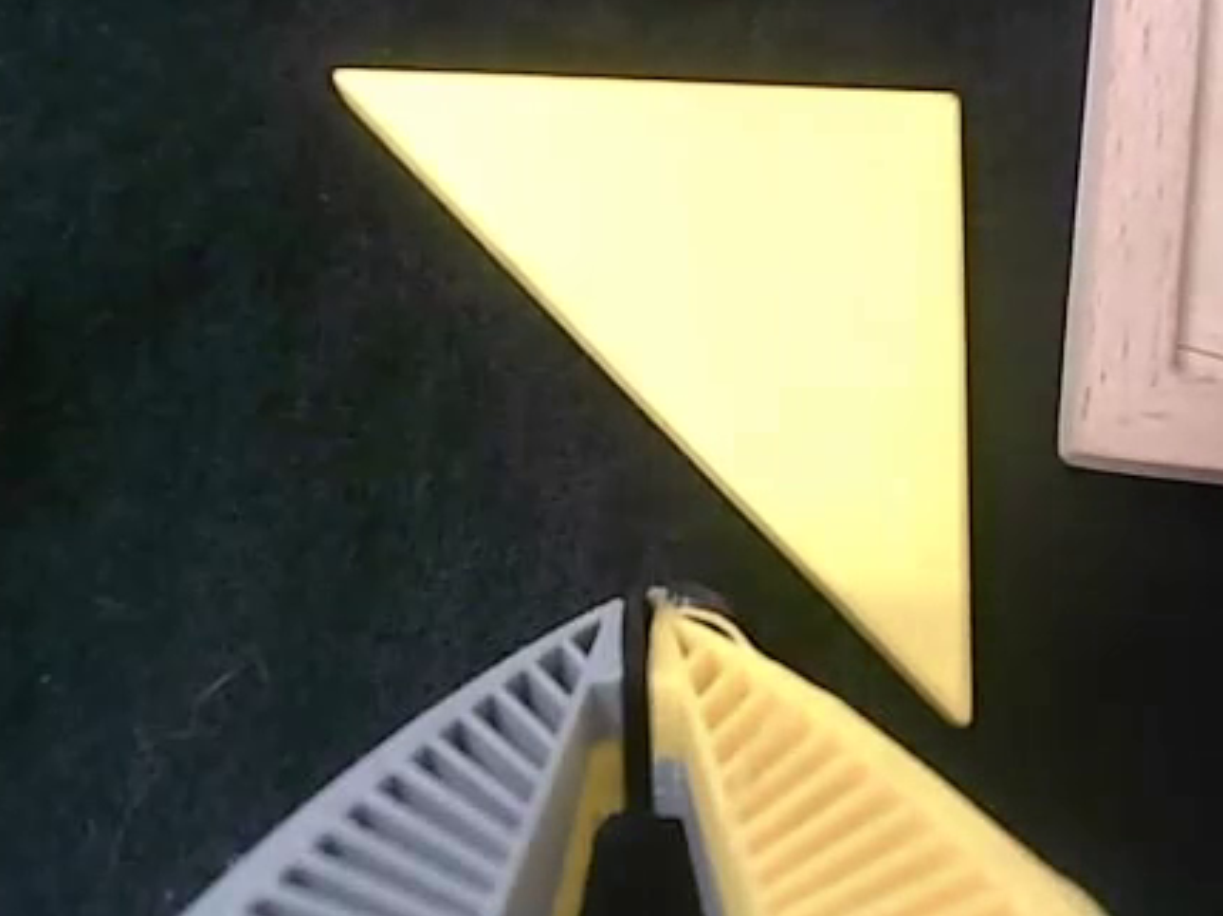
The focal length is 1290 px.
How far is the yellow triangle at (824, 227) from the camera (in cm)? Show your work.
Physical span ≈ 4.9 cm
Edges: (641, 406), (957, 99)
Span in pixels = √((957 - 641)² + (406 - 99)²) = 441 px
Distance from the camera = focal length × physical span / span in pixels = 1290 × 4.9 / 441 = 14.3 cm
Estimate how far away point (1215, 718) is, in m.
0.138
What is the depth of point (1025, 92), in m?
0.146
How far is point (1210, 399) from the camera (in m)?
0.139
